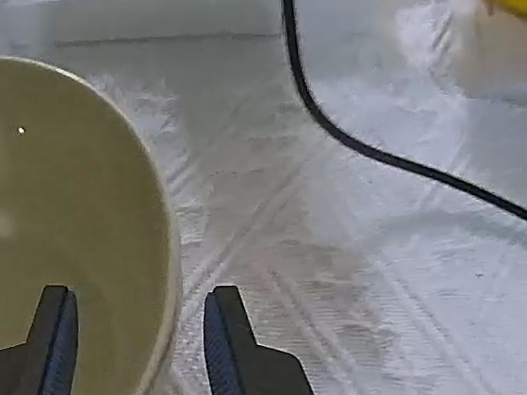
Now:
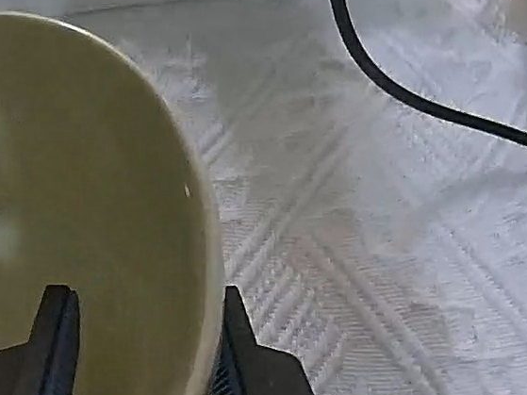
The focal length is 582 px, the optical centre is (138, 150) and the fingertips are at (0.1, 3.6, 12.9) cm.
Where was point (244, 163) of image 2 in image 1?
[206, 193]
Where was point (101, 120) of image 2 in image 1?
[87, 151]
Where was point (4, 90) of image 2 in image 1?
[3, 123]
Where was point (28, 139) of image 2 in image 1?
[22, 165]
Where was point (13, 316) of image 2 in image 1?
[8, 316]
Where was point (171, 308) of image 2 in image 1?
[139, 317]
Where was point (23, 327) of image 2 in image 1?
[20, 327]
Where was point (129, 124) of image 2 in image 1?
[111, 156]
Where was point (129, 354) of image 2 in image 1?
[102, 356]
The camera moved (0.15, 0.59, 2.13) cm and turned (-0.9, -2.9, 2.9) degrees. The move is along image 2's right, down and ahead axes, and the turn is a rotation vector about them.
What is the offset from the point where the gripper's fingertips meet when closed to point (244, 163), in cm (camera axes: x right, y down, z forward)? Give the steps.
Same point in image 1: (206, 193)
Lens distortion: small
With the camera's turn undone = (206, 193) rotated by (0.9, 2.9, -2.9) degrees = (238, 180)
Shift in y = 180 - 163 = 17 px
Pixels from centre = 180 - 150 = 30 px
Depth = (focal length * move down - pixels from centre * move ahead) / shift = (582 * 0.59 - 30 * 2.13) / 17 = (343.38 - 63.9) / 17 = 279.48 / 17 = 16.4 cm
Right of the camera = (x - centre x) * depth / focal length = (244 - 138) * 16.4 / 582 = 3.0 cm
Down from the camera = (y - centre y) * depth / focal length = (163 - 150) * 16.4 / 582 = 0.4 cm
Offset = (right, down, depth) - fingertips = (3.0, 0.4, 16.4) - (0.1, 3.6, 12.9) = (2.9, -3.2, 3.5) cm
Would the fingertips close on that exact spot? no
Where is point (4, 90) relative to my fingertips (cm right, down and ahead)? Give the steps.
Same point in image 1: (3, 123)
Lens distortion: small
With the camera's turn undone = (3, 123) rotated by (0.9, 2.9, -2.9) degrees = (32, 120)
Shift in y = 120 - 90 = 30 px
Pixels from centre = 120 - 150 = -30 px
Depth = (focal length * move down - pixels from centre * move ahead) / shift = (582 * 0.59 - (-30) * 2.13) / 30 = (343.38 - (-63.9)) / 30 = 407.28 / 30 = 13.6 cm
Right of the camera = (x - centre x) * depth / focal length = (4 - 138) * 13.6 / 582 = -3.1 cm
Down from the camera = (y - centre y) * depth / focal length = (90 - 150) * 13.6 / 582 = -1.4 cm
Offset = (right, down, depth) - fingertips = (-3.1, -1.4, 13.6) - (0.1, 3.6, 12.9) = (-3.2, -5.0, 0.7) cm
Would the fingertips close on that exact spot? no
